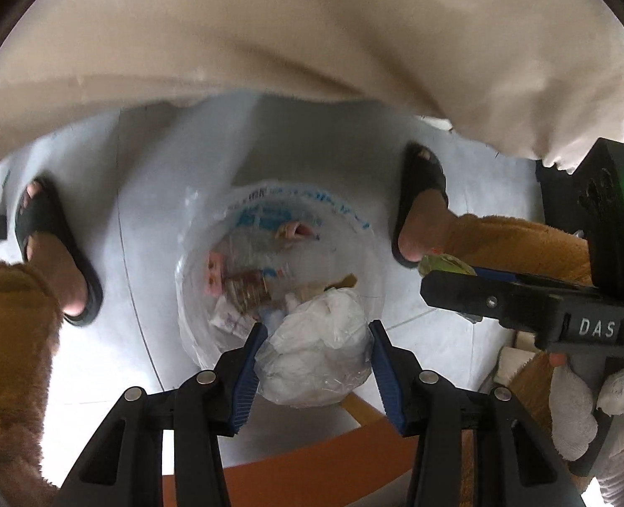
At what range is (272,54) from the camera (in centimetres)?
8.3

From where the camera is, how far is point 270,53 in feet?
0.269

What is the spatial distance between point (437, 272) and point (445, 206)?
38.9 centimetres

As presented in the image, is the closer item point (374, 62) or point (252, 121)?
point (374, 62)

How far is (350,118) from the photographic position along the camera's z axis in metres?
0.474

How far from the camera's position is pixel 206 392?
2.61 inches

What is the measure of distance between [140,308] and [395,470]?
1.414ft

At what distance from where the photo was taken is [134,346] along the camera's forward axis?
0.337m

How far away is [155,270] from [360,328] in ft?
1.213

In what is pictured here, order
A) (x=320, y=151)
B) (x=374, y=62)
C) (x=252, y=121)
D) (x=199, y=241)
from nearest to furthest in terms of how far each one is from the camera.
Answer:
(x=374, y=62) → (x=199, y=241) → (x=252, y=121) → (x=320, y=151)

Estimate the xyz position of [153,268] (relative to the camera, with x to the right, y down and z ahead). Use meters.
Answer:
(-0.252, 0.021, 0.353)

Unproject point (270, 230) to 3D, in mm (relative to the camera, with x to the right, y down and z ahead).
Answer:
(-66, -36, 402)

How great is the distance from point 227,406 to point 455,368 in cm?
76.7

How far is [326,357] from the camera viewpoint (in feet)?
0.299

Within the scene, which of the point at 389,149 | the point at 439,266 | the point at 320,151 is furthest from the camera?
the point at 389,149

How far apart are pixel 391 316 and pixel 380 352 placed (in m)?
0.459

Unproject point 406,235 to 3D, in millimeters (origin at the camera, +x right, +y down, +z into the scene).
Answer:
(181, -35, 471)

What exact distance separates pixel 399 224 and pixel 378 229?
50 millimetres

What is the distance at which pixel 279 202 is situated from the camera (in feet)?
1.117

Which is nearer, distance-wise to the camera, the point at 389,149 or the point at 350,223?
the point at 350,223

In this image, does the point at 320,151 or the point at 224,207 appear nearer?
the point at 224,207

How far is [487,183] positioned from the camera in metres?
0.658

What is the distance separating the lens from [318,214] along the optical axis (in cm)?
34.2
